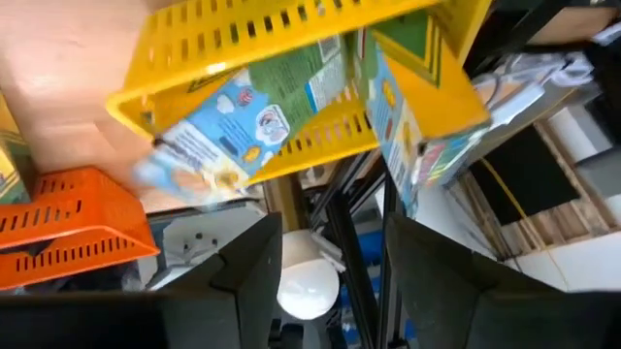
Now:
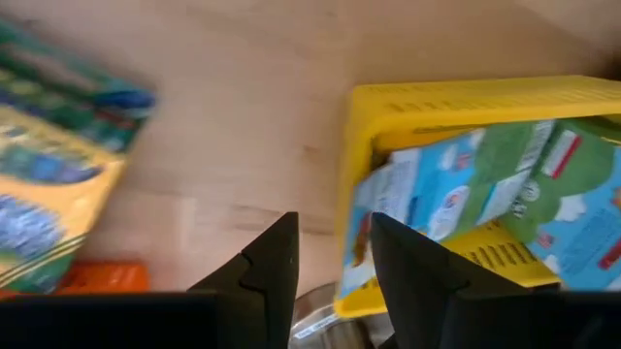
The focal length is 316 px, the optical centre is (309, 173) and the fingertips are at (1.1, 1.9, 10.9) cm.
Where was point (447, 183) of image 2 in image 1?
[247, 115]
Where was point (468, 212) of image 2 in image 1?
[295, 113]
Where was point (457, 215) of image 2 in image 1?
[284, 121]
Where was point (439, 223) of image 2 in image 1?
[268, 134]
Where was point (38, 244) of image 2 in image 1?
out of view
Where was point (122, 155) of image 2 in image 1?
out of view
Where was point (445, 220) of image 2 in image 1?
[274, 129]
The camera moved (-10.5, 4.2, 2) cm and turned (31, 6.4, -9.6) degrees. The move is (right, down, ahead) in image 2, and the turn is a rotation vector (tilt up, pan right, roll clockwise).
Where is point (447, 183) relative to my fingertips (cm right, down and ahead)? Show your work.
Same point in image 1: (247, 115)
Lens distortion: small
Corrected for the turn = (247, 115) rotated by (-31, -6.4, 9.6) degrees = (201, 278)
Disparity in x = 201 - 447 = -246 px
Pixels from centre = 201 - 309 = -108 px
Depth = (focal length * move right - pixels from centre * move ahead) / disparity = (316 * (-10.5) - (-108) * 2) / (-246) = (-3318 - (-216)) / (-246) = -3102 / (-246) = 12.6 cm
Right of the camera = (x - centre x) * depth / focal length = (447 - 309) * 12.6 / 316 = 5.5 cm
Down from the camera = (y - centre y) * depth / focal length = (183 - 173) * 12.6 / 316 = 0.4 cm
From the fingertips = (right, down, depth) - fingertips = (5.5, 0.4, 12.6) - (1.1, 1.9, 10.9) = (4.4, -1.5, 1.7) cm
Would the fingertips close on that exact spot? no
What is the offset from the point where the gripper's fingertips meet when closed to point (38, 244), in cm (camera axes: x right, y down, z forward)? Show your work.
Same point in image 1: out of view, so can't triangulate
Depth by eye ≈ 13.4 cm
Right of the camera ≈ -11.7 cm
Down from the camera ≈ 3.1 cm
From the fingertips = (right, down, depth) - fingertips = (-11.7, 3.1, 13.4) - (1.1, 1.9, 10.9) = (-12.8, 1.2, 2.5) cm
Would the fingertips close on that exact spot? no
